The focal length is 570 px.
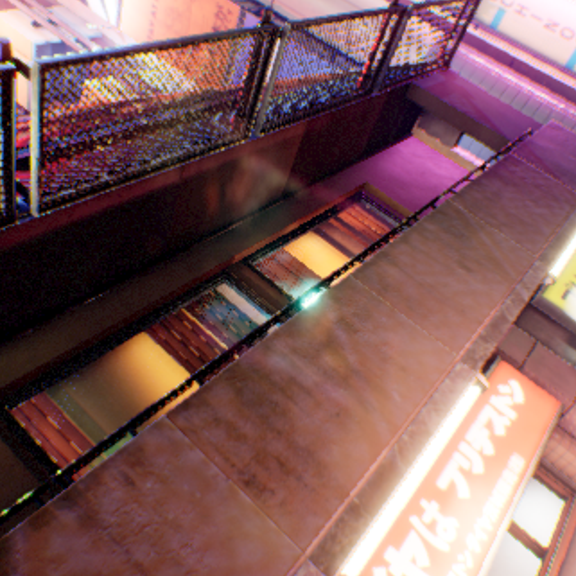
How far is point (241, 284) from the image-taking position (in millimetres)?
6335

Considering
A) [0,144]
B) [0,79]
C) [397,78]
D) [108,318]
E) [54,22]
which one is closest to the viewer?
[0,79]

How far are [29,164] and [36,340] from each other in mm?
3795

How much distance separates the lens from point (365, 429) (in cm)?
362

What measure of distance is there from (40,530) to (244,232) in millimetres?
4501

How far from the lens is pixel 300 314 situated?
4.16 metres

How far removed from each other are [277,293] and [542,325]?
3189 mm

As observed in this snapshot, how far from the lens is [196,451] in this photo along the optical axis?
319 centimetres

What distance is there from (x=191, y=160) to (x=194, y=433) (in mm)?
2773

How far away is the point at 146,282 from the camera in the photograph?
5760mm

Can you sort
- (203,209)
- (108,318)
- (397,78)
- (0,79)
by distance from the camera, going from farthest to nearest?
(397,78)
(203,209)
(108,318)
(0,79)

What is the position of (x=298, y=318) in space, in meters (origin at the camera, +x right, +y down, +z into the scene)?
(0.08, 0.21, 4.13)

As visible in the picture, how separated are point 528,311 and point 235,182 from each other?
12.5 feet

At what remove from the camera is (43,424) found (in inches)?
190

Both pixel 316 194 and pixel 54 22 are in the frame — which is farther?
pixel 54 22

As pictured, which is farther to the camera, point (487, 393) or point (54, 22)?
point (54, 22)

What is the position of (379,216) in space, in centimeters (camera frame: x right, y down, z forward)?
(146, -116, 909)

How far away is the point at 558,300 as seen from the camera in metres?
6.98

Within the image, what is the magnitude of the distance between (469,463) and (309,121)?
13.4 ft

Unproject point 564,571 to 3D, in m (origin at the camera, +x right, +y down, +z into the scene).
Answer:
(2.47, 2.52, 5.25)

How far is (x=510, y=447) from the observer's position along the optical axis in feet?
17.2

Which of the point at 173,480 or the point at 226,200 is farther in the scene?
the point at 226,200

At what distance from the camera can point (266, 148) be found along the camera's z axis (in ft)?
20.6
